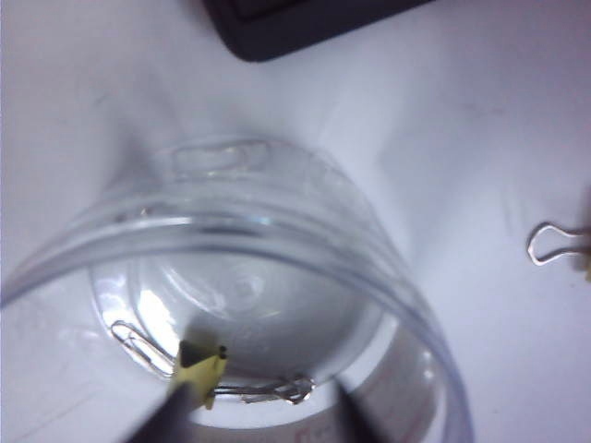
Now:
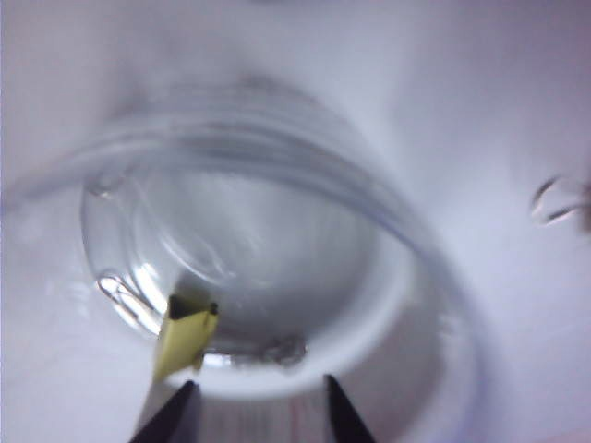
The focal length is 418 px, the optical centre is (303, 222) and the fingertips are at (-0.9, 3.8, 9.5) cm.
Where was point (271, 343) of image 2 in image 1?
[279, 382]
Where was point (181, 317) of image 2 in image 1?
[192, 365]
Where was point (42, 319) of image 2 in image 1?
[59, 366]
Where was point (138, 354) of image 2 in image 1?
[152, 395]
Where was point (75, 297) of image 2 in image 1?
[89, 344]
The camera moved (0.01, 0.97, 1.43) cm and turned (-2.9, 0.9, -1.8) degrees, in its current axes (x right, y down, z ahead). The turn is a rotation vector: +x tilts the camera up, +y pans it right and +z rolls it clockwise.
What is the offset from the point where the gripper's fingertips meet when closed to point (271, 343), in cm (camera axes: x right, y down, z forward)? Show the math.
Match in image 1: (279, 382)
Lens distortion: small, but the point shifts too little to triangulate reliably
Estimated depth ≈ 14.4 cm
Right of the camera = (x - centre x) × depth / focal length = (271 - 303) × 14.4 / 418 = -1.1 cm
Down from the camera = (y - centre y) × depth / focal length = (343 - 222) × 14.4 / 418 = 4.2 cm
From the fingertips = (right, down, depth) - fingertips = (-1.1, 4.2, 14.4) - (-0.9, 3.8, 9.5) = (-0.2, 0.4, 4.9) cm
Between the fingers? no
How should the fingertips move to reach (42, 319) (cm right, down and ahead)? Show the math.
Match in image 1: (59, 366)
Lens distortion: small
Without the rotation = (59, 366) rotated by (2.9, -0.9, 1.8) degrees = (50, 336)
Shift in y = 336 - 319 = 17 px
Pixels from centre = 336 - 222 = 114 px
Depth = (focal length × move down - pixels from centre × move ahead) / shift = (418 × 0.97 - 114 × 1.43) / 17 = (405.46 - 163.02) / 17 = 242.44 / 17 = 14.3 cm
Right of the camera = (x - centre x) × depth / focal length = (42 - 303) × 14.3 / 418 = -8.9 cm
Down from the camera = (y - centre y) × depth / focal length = (319 - 222) × 14.3 / 418 = 3.3 cm
From the fingertips = (right, down, depth) - fingertips = (-8.9, 3.3, 14.3) - (-0.9, 3.8, 9.5) = (-8.0, -0.5, 4.8) cm
Between the fingers? no
